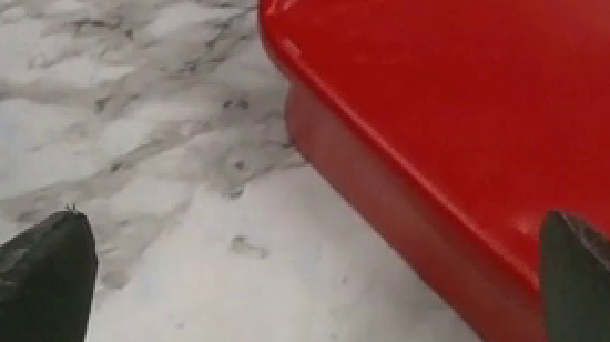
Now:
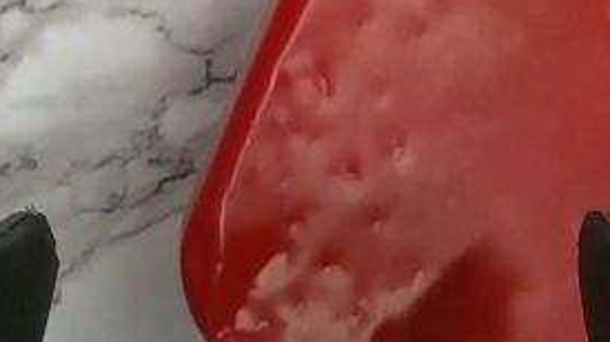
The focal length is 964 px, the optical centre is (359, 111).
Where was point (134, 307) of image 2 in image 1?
[287, 212]
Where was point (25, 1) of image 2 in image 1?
hidden
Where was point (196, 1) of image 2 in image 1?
hidden
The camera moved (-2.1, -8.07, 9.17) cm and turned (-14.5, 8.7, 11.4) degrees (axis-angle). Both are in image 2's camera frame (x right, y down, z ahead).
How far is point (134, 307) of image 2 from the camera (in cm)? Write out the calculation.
Match in image 1: (287, 212)
Lens distortion: small
With the camera's turn undone = (287, 212) rotated by (14.5, -8.7, -11.4) degrees = (134, -5)
Shift in y = -5 - 307 = -312 px
Pixels from centre = -5 - 111 = -116 px
Depth = (focal length * move down - pixels from centre * move ahead) / shift = (964 * (-8.07) - (-116) * 9.17) / (-312) = (-7779.48 - (-1063.72)) / (-312) = -6715.76 / (-312) = 21.5 cm
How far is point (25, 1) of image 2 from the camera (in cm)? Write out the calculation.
Match in image 1: hidden, so can't triangulate
Depth by eye: about 21.6 cm
